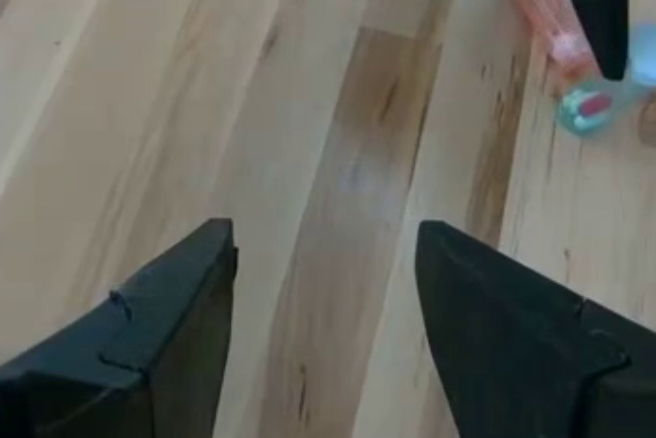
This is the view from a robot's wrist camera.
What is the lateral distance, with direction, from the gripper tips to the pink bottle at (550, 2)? 123 mm to the right
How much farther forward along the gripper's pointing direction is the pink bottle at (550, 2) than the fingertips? 214 mm
